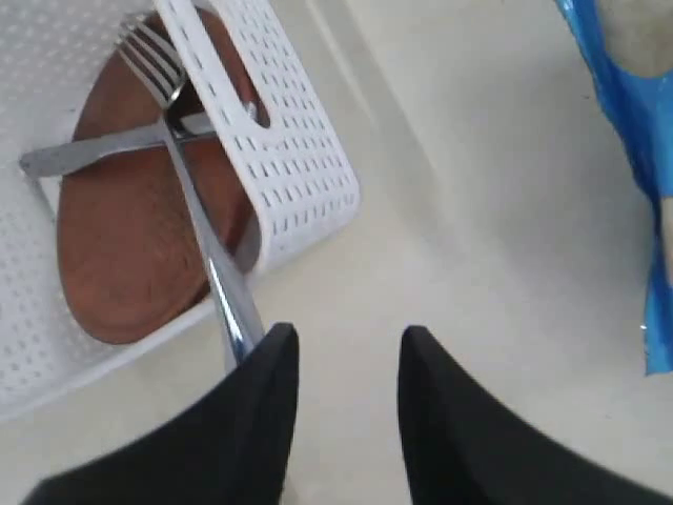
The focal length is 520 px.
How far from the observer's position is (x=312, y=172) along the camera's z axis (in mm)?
191

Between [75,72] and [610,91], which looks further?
[75,72]

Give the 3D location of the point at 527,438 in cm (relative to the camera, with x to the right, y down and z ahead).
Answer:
(2.7, 2.9, 7.3)

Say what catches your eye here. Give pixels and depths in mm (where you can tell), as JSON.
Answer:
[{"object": "steel fork", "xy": [195, 201]}, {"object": "steel knife", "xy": [96, 157], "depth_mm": 248}, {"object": "brown round plate", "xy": [127, 242], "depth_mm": 234}]

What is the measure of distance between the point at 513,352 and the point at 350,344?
7.4 centimetres

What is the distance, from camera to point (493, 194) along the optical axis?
20.5 cm

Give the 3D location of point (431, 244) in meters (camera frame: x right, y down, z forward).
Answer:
(0.041, 0.006, 0.220)

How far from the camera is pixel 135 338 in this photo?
0.204 metres

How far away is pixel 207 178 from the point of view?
21.0 cm

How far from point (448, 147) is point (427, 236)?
38mm

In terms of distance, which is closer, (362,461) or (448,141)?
(448,141)

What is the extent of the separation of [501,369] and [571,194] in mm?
77

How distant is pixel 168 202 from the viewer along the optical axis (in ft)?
0.733

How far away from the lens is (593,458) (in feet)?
0.667

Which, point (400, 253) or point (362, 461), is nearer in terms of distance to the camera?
point (400, 253)

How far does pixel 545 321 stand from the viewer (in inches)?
8.02

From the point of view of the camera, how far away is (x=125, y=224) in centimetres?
23.7

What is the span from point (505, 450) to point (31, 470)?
436 millimetres
